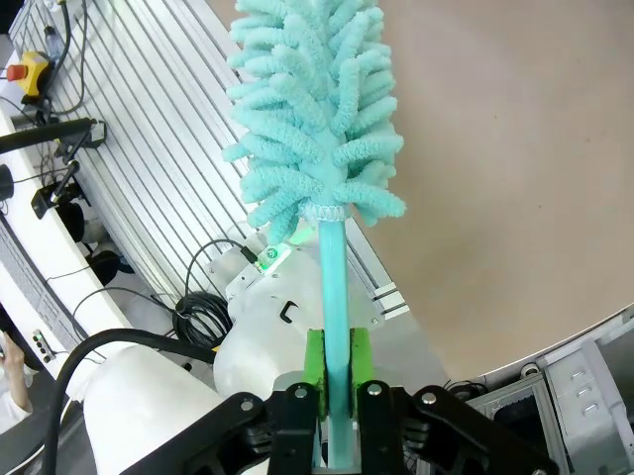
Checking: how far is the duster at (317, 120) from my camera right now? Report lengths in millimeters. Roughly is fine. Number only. 107
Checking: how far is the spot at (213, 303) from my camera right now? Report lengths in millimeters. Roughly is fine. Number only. 652
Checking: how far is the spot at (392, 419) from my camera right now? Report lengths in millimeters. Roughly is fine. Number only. 89
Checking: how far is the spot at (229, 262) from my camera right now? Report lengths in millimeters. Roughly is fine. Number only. 594
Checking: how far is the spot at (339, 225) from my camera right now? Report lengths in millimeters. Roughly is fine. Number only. 121
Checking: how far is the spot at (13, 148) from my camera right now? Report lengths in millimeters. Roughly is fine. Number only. 330
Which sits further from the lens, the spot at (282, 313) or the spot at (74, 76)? spot at (74, 76)
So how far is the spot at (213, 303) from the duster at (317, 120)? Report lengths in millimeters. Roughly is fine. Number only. 596
